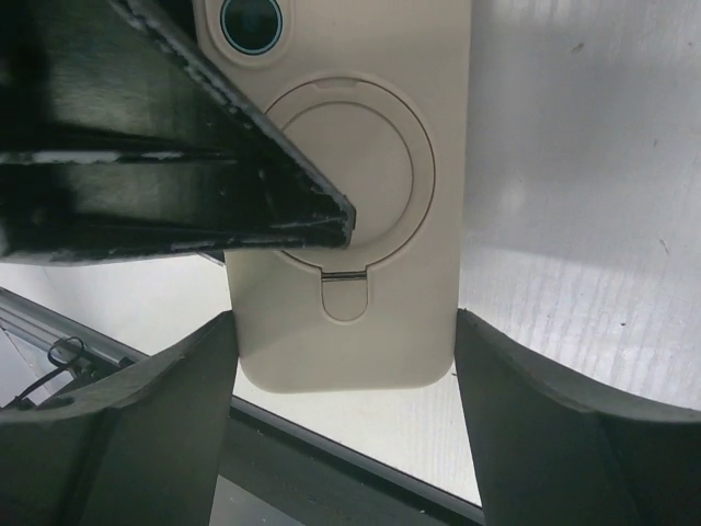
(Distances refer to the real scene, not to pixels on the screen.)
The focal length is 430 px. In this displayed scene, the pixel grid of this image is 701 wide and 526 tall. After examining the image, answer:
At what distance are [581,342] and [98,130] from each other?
0.178 m

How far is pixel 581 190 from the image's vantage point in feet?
0.464

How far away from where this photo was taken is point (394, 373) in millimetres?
151

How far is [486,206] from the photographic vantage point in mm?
161

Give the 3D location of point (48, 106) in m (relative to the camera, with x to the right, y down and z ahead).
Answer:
(-0.064, -0.034, 0.090)

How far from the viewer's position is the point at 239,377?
0.339 meters

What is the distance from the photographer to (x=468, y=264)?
0.588 ft

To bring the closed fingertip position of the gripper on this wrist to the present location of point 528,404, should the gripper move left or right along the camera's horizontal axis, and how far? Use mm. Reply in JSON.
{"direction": "right", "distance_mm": 37}

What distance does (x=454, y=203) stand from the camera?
130 mm

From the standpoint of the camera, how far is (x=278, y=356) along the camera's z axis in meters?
0.146

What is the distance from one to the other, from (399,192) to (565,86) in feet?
0.197

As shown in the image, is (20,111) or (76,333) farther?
(76,333)

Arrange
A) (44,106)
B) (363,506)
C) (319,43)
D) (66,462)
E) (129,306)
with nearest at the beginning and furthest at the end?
1. (66,462)
2. (44,106)
3. (319,43)
4. (363,506)
5. (129,306)

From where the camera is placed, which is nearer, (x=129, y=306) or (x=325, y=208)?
(x=325, y=208)

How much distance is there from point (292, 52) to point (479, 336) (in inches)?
3.66

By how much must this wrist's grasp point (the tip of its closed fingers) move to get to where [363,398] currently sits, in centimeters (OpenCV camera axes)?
(0.9, 6.4, 12.0)

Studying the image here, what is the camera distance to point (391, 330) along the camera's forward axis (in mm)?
144

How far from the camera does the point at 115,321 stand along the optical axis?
1.362ft

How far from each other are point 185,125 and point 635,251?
5.66 inches

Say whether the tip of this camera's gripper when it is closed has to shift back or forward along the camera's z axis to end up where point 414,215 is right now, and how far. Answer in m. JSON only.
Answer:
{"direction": "back", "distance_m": 0.019}

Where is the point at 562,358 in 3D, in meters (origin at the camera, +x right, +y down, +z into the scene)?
(0.089, 0.038, 0.180)

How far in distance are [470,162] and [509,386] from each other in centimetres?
9.0

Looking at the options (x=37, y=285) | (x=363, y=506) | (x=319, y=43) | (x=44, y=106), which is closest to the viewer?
(x=44, y=106)

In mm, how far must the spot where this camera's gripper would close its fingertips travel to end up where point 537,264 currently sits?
76

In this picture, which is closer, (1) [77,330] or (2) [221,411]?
(2) [221,411]

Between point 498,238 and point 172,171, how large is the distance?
0.120 meters

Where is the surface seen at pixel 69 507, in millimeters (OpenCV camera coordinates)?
(-41, 35, 62)
